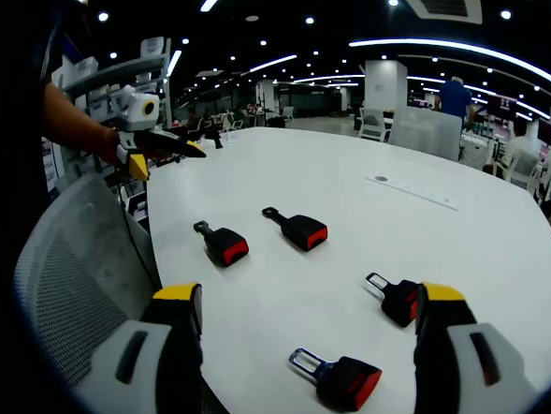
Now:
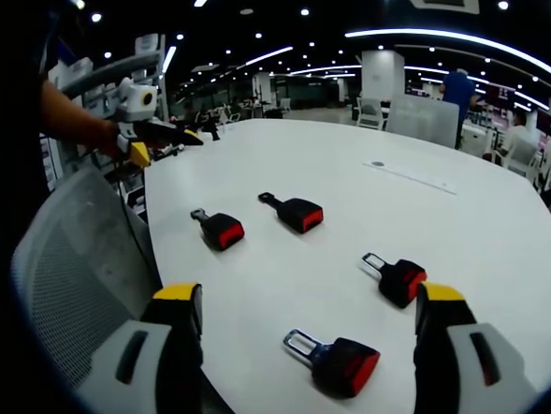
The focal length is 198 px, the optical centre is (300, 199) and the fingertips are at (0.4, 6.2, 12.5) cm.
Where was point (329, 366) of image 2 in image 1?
[333, 383]
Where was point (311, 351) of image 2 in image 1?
[316, 369]
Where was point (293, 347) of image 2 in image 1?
[298, 365]
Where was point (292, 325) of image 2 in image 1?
[297, 343]
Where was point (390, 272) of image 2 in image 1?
[393, 292]
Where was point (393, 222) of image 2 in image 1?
[396, 240]
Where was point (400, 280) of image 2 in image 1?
[403, 301]
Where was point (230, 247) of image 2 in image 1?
[234, 263]
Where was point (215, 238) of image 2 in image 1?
[219, 254]
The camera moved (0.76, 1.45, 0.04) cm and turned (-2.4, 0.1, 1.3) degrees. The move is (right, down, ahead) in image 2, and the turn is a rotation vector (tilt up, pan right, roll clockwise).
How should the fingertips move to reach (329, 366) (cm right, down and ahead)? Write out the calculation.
Match in image 1: (333, 383)
Lens distortion: too large to triangulate
Estimated depth ≈ 11.5 cm
Right of the camera ≈ 2.3 cm
Down from the camera ≈ 13.4 cm
From the fingertips = (right, down, depth) - fingertips = (2.3, 13.4, 11.5) - (0.4, 6.2, 12.5) = (1.9, 7.2, -1.0) cm
Between the fingers? no
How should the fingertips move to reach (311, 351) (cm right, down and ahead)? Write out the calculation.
Match in image 1: (316, 369)
Lens distortion: too large to triangulate
Estimated depth ≈ 13.6 cm
Right of the camera ≈ 1.0 cm
Down from the camera ≈ 13.4 cm
From the fingertips = (right, down, depth) - fingertips = (1.0, 13.4, 13.6) - (0.4, 6.2, 12.5) = (0.6, 7.2, 1.1) cm
Between the fingers? no
